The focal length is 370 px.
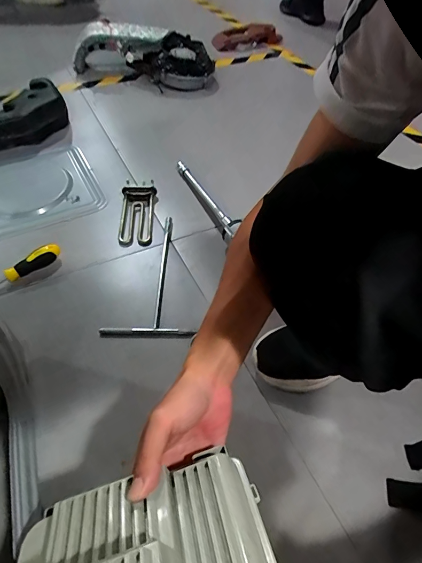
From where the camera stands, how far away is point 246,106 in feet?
4.14

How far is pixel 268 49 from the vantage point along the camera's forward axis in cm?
137.4

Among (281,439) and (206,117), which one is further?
(206,117)

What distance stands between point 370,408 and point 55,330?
20.15 inches

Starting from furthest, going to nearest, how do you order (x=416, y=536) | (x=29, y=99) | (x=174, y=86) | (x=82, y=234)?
(x=174, y=86), (x=29, y=99), (x=82, y=234), (x=416, y=536)

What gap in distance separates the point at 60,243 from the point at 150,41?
0.83 meters

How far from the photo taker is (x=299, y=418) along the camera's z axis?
53.4 cm

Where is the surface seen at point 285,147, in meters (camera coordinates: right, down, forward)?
(0.271, -0.487, 1.342)

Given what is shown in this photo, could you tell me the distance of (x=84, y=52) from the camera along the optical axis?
3.835ft

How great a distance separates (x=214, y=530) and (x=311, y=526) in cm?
26.6

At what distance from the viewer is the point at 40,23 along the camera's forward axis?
118.9 cm

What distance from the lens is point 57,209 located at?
2.609 feet

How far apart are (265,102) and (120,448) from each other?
1.20 meters

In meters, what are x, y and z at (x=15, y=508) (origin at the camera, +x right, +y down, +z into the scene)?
(-0.172, 0.199, 0.323)

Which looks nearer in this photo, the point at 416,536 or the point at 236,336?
the point at 236,336

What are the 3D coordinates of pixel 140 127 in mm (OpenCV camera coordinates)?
(-198, -432, 1033)

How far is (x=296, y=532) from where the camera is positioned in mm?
450

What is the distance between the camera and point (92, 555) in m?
0.25

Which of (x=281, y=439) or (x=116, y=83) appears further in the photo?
(x=116, y=83)

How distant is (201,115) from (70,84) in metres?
0.41

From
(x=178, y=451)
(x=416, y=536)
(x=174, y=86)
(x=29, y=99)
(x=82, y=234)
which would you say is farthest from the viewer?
(x=174, y=86)

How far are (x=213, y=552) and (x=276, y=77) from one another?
1.42 metres

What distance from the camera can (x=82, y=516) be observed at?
273 mm
